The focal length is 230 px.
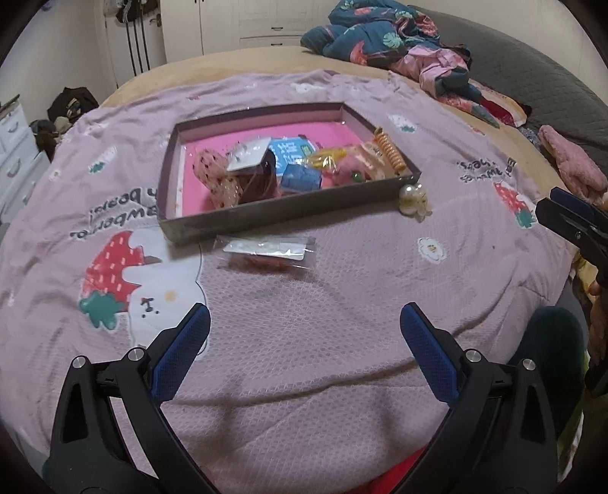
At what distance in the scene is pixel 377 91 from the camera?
1.711 feet

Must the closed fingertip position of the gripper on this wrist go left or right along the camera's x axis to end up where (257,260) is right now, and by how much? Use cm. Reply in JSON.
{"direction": "left", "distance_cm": 3.8}

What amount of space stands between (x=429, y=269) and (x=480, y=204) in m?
0.180

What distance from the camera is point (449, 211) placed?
268mm

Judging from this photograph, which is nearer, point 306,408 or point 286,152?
point 306,408

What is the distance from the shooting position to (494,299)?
0.186 metres

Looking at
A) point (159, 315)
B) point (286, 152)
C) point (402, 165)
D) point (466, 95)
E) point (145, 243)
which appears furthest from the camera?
point (466, 95)

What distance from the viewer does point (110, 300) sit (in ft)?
0.529

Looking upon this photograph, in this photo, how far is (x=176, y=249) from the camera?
21.1 centimetres

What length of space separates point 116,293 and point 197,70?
101.0 centimetres

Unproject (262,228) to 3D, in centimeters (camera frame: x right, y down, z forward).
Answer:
(-4.1, -1.4, 23.1)

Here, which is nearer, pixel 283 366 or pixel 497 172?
pixel 283 366

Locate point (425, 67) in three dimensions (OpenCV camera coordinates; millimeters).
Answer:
(537, -775, 715)

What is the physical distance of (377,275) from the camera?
207mm

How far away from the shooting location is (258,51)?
41.37 inches

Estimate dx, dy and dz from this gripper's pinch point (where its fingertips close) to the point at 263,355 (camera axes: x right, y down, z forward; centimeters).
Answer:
(-2.9, 4.9, 2.6)

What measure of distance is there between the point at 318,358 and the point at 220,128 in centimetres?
36.1

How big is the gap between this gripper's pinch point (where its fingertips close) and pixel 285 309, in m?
0.056

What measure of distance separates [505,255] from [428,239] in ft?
0.411

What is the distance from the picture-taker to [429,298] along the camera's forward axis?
0.192 meters

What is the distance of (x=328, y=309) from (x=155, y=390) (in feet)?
0.482

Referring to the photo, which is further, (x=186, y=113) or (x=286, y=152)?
(x=186, y=113)

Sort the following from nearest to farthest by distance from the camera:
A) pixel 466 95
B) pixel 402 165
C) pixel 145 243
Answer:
pixel 145 243 < pixel 402 165 < pixel 466 95

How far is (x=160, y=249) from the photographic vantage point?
20.9 centimetres

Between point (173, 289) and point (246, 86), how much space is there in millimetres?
517

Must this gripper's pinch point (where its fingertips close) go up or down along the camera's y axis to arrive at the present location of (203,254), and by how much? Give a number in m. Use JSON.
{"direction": "up", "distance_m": 0.023}

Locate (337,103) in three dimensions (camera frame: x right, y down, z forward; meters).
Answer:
(0.063, -0.257, 0.375)
